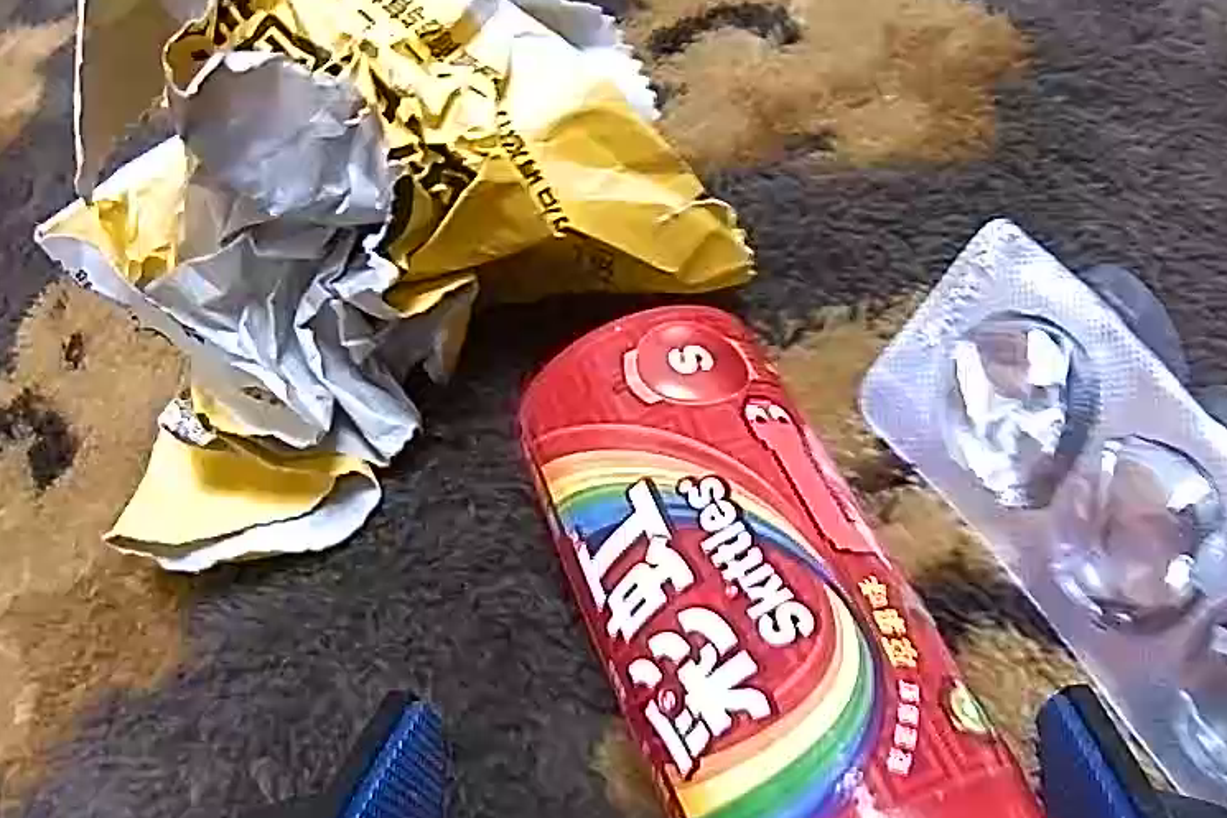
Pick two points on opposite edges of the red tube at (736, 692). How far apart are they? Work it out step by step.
Actual span ~ 3.3 cm
Edges: (640, 744), (916, 597)
Span in pixels = sqrt((916 - 640)**2 + (744 - 597)**2) = 313 px
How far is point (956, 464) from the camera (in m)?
0.135
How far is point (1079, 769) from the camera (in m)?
0.095
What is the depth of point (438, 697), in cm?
12.5
